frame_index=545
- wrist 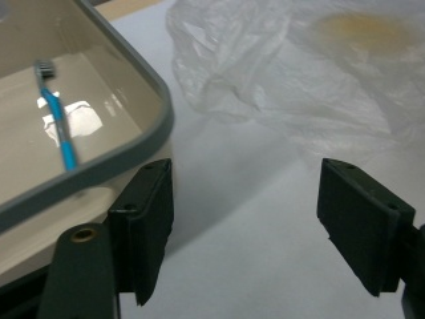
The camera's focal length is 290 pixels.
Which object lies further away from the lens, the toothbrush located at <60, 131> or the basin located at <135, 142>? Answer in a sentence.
Depth comparison of the toothbrush located at <60, 131> and the basin located at <135, 142>: the farther is the toothbrush.
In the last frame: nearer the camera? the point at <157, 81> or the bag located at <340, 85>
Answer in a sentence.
Out of the point at <157, 81> and the bag located at <340, 85>, closest to the camera is the point at <157, 81>.
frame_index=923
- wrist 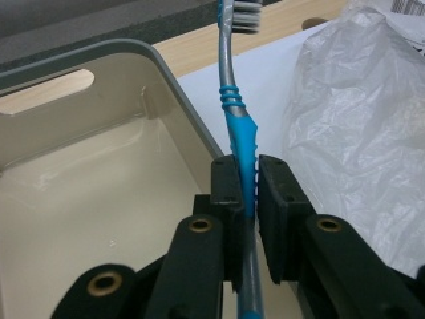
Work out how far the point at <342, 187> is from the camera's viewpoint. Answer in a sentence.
The distance from the camera to the point at <342, 187> comes out to 6.8 inches.
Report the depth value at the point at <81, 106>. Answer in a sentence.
In this image, the depth of the point at <81, 106> is roughly 10.7 inches.
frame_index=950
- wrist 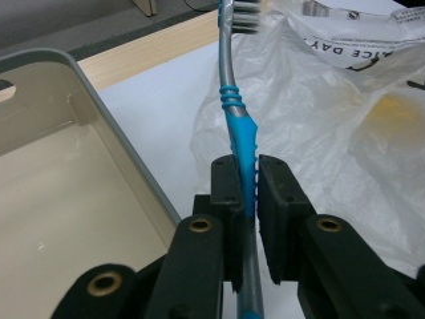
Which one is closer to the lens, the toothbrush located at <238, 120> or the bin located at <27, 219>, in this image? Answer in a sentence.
For the toothbrush located at <238, 120> versus the bin located at <27, 219>, closer to the camera is the toothbrush.
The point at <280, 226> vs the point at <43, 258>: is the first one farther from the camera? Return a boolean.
False
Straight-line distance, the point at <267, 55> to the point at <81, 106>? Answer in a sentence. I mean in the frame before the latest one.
The point at <267, 55> and the point at <81, 106> sit about 8.8 inches from each other.
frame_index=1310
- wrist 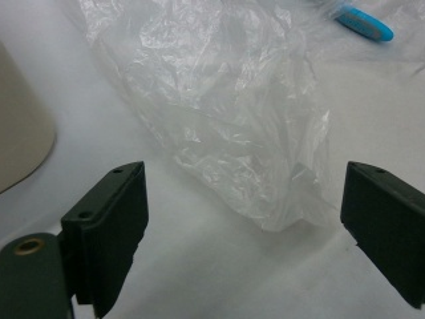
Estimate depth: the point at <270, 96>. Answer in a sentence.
In this image, the depth of the point at <270, 96> is roughly 6.8 inches.
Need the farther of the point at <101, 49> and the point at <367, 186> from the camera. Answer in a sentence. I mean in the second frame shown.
From the camera's viewpoint, the farther of the point at <101, 49> and the point at <367, 186> is the point at <101, 49>.
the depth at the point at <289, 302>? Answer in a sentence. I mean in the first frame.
The point at <289, 302> lies at roughly 6.9 inches from the camera.
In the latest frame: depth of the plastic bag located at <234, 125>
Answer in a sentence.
The plastic bag located at <234, 125> is at a depth of 6.5 inches.
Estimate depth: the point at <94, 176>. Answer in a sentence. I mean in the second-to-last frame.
The depth of the point at <94, 176> is 11.1 inches.
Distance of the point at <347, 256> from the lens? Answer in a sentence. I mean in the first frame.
The scene depth at the point at <347, 256> is 3.3 inches.
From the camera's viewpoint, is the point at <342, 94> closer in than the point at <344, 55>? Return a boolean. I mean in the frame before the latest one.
True
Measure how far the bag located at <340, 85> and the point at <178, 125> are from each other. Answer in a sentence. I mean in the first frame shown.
Measured in 3D, the distance from the bag located at <340, 85> to the point at <178, 125> is 6.6 inches.
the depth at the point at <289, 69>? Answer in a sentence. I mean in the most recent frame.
Seen from the camera, the point at <289, 69> lies at a depth of 7.3 inches.
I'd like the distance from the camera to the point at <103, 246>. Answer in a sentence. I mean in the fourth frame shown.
The range from the camera to the point at <103, 246> is 2.6 inches.
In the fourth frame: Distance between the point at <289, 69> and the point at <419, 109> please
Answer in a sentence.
The point at <289, 69> and the point at <419, 109> are 3.2 inches apart.
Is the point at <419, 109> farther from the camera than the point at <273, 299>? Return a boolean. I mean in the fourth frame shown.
True
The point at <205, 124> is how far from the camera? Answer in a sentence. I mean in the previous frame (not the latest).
From where the picture was taken, the point at <205, 124> is about 9.0 inches away.
